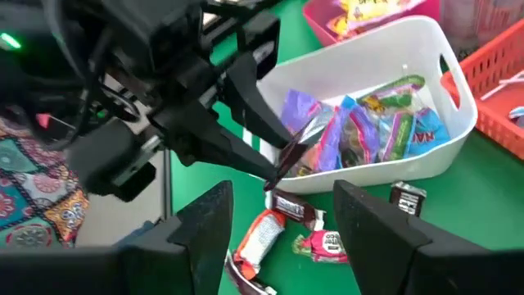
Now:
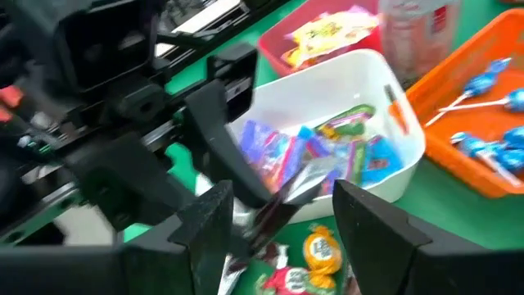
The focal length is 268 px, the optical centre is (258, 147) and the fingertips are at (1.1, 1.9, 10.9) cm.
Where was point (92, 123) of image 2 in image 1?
[165, 93]
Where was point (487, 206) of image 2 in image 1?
out of view
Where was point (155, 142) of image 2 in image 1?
[207, 102]
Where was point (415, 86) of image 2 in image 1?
[473, 56]
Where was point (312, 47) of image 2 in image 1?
[361, 15]
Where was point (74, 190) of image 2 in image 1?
[159, 140]
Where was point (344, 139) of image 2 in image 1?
[388, 111]
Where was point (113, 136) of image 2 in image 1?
[180, 101]
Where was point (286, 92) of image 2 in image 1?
[330, 62]
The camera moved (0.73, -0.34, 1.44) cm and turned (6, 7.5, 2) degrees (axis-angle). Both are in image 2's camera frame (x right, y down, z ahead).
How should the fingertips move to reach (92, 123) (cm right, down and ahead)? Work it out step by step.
Match in image 1: (165, 93)
Lens distortion: small
Corrected for the turn = (165, 93) rotated by (-6, -7.5, -2) degrees = (124, 124)
Shift in x = 124 − 92 = 32 px
Pixels from centre = 124 − 258 = -134 px
Depth = (focal length × move right − pixels from centre × move ahead) ÷ shift = (268 × 0.73 − (-134) × 1.44) ÷ 32 = (195.64 − (-192.96)) ÷ 32 = 388.6 ÷ 32 = 12.1 cm
Right of the camera = (x − centre x) × depth ÷ focal length = (92 − 258) × 12.1 ÷ 268 = -7.5 cm
Down from the camera = (y − centre y) × depth ÷ focal length = (123 − 147) × 12.1 ÷ 268 = -1.1 cm
Offset = (right, down, depth) − fingertips = (-7.5, -1.1, 12.1) − (1.1, 1.9, 10.9) = (-8.6, -3.0, 1.2) cm
Between the fingers? no
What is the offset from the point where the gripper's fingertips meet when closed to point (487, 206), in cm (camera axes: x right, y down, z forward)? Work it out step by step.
Match in image 1: out of view, so can't triangulate
Estimated depth ≈ 22.2 cm
Right of the camera ≈ 19.3 cm
Down from the camera ≈ 5.0 cm
Offset = (right, down, depth) − fingertips = (19.3, 5.0, 22.2) − (1.1, 1.9, 10.9) = (18.2, 3.1, 11.3) cm
Between the fingers? no
